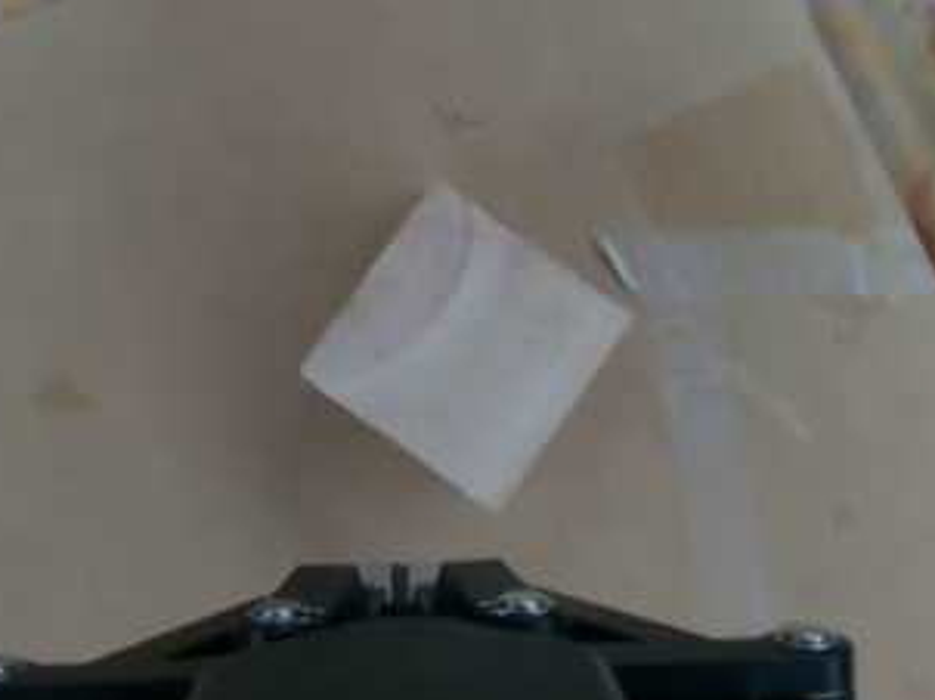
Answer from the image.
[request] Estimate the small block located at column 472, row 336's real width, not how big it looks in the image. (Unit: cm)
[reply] 5.8 cm
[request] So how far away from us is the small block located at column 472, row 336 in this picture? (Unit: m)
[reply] 0.337 m
